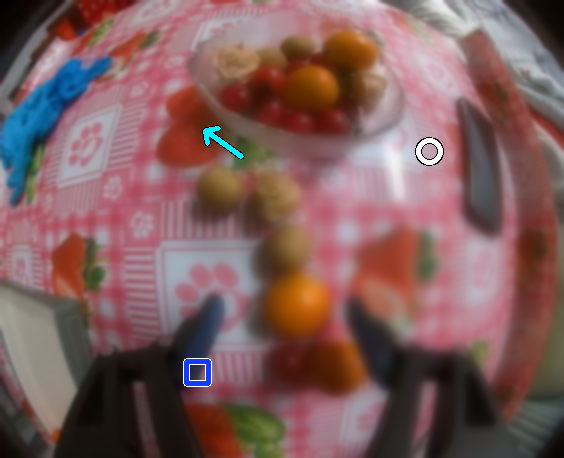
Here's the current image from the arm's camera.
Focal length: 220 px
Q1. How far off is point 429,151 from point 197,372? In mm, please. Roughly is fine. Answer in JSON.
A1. {"answer_mm": 227}

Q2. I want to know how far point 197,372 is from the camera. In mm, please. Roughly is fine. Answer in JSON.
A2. {"answer_mm": 71}

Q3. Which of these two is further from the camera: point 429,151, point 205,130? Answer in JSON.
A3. {"answer": "point 429,151"}

